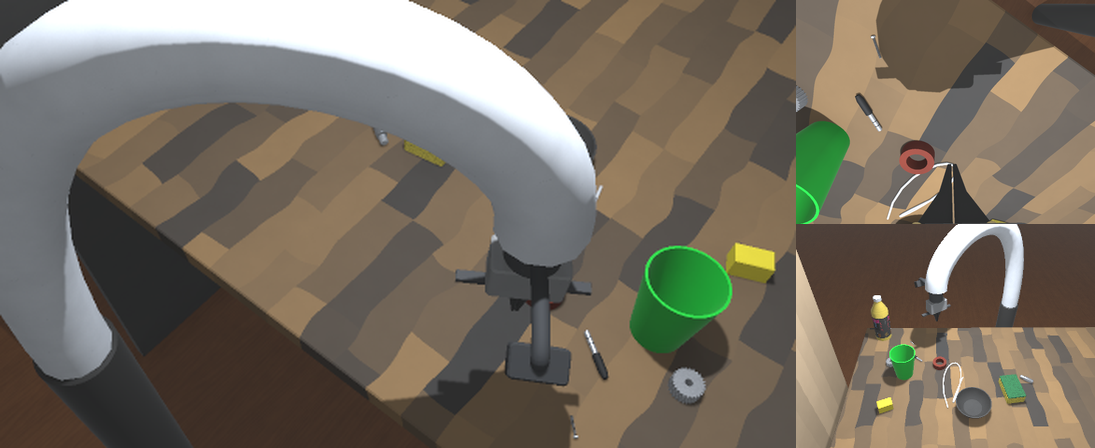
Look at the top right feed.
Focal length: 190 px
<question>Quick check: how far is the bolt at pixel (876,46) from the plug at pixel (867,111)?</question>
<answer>8.6 centimetres.</answer>
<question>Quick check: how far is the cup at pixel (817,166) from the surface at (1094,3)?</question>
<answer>123.7 centimetres.</answer>
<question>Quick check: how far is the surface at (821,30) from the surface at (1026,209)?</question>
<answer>44.8 centimetres.</answer>
